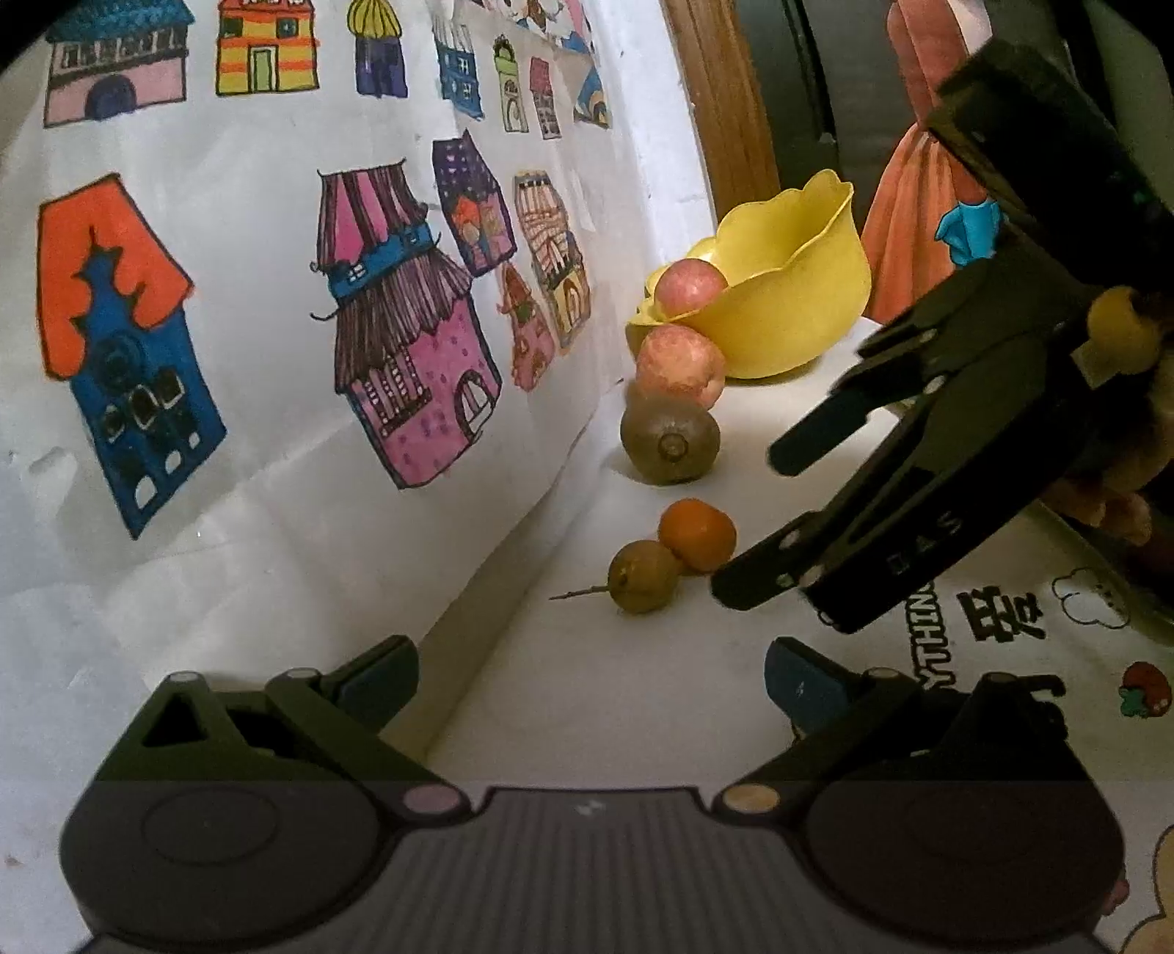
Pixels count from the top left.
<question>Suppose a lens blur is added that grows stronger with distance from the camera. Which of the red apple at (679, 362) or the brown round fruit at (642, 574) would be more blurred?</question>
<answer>The red apple</answer>
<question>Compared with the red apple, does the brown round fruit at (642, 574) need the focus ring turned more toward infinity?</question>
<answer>No</answer>
